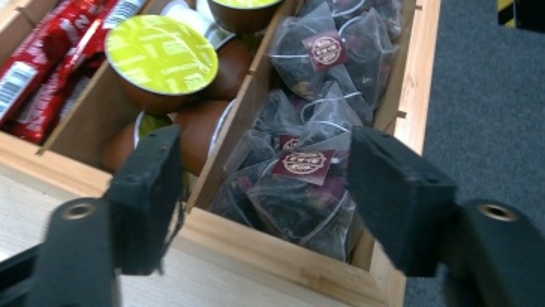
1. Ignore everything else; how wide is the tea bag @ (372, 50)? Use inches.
Looks like 1.1 inches.
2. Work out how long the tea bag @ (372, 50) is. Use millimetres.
Around 41 millimetres long.
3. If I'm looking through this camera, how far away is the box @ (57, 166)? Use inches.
5.3 inches or so.
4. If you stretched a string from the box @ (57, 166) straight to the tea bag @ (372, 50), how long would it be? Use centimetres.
Around 16.0 centimetres.
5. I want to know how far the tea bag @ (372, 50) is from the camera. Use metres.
It's roughly 0.171 metres from the lens.
